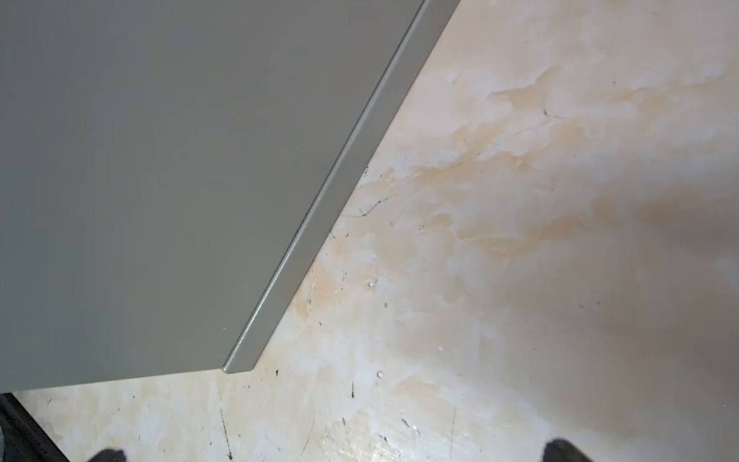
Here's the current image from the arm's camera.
camera depth of the point at x=212, y=236:
17.4cm
larger camera distance the point at x=243, y=19 or the point at x=454, y=102:
the point at x=454, y=102
the point at x=184, y=206 observed depth:
15.7cm
the point at x=105, y=201 camera distance:
13.4cm
range to the point at x=519, y=151:
18.4cm
lens-to-point at x=264, y=357 distance:
24.0cm
